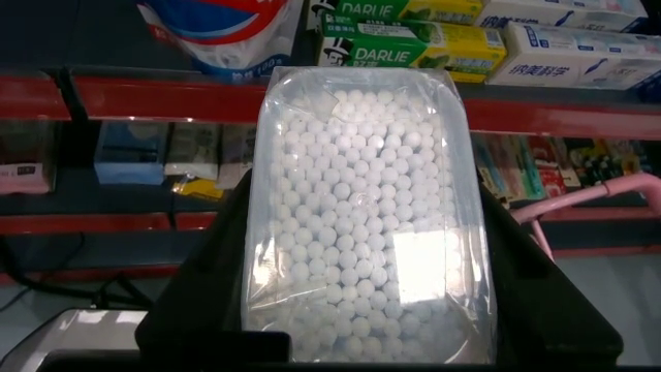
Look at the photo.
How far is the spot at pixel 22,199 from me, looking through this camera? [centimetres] 65.3cm or so.
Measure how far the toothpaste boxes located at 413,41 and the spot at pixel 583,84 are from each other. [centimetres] Estimated: 24.5cm.
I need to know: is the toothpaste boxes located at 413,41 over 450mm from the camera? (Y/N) N
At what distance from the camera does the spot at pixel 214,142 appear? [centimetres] Somewhere near 70.3cm.
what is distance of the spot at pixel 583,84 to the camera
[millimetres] That's 405mm.
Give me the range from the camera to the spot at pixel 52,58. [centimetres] I'd say 29.8cm.
